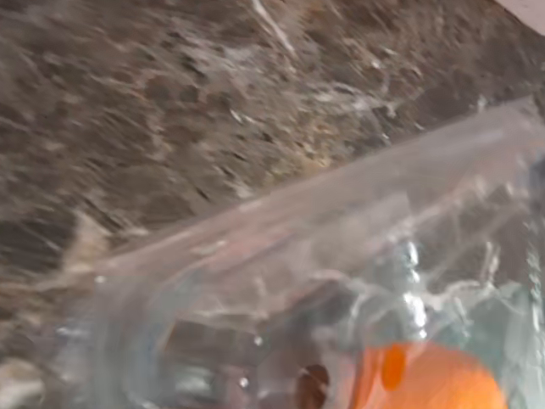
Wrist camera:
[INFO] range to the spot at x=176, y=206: 185 millimetres
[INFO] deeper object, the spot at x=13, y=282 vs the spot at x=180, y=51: the spot at x=180, y=51
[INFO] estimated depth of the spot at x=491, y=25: 317 millimetres
